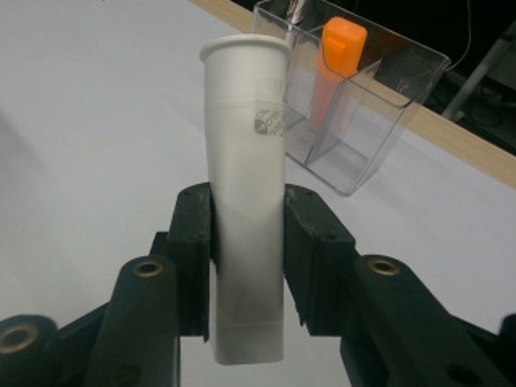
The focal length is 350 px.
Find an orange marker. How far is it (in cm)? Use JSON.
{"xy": [342, 39], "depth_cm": 21.8}
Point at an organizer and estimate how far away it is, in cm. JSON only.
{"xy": [342, 133], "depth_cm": 25.0}
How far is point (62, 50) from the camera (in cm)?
36.8
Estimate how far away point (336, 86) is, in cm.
23.3
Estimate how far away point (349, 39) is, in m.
0.217
